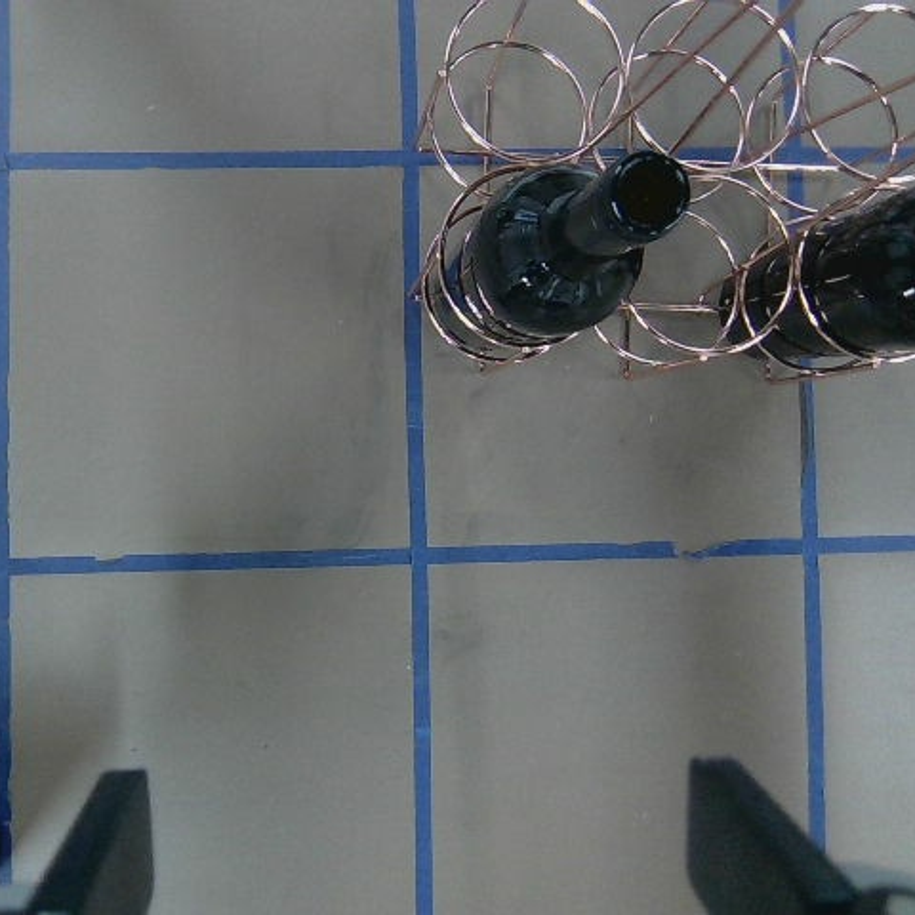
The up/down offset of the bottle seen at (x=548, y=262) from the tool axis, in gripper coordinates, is 4.6 inches up.
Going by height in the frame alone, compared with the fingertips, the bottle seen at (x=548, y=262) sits higher.
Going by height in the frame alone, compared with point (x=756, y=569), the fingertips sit lower.
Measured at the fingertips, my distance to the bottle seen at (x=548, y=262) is 9.4 inches.
